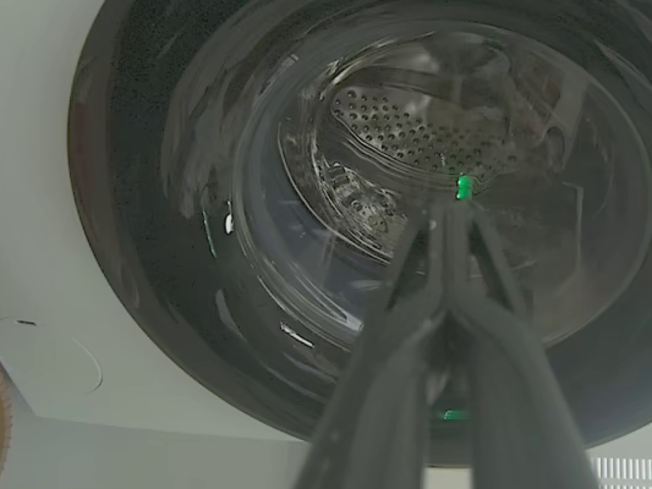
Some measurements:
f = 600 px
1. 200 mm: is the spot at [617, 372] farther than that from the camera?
Yes
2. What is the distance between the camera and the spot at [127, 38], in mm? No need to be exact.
385 mm
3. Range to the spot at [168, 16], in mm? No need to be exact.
370 mm
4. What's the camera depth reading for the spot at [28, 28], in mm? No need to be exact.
440 mm
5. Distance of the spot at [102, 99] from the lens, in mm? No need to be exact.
415 mm
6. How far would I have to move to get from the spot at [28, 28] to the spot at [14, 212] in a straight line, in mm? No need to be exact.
166 mm
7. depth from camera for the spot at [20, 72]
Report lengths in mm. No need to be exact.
463 mm
